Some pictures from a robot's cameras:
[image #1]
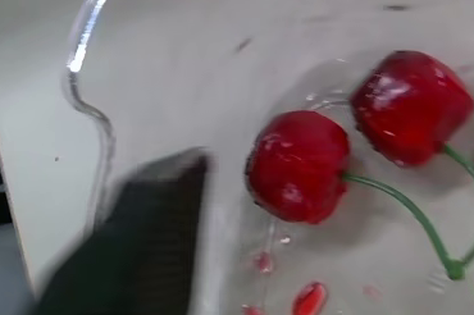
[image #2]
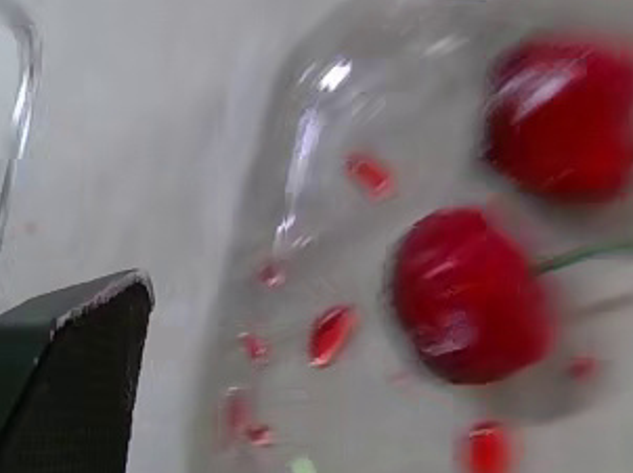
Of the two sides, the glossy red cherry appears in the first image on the right.
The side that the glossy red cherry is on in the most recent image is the right.
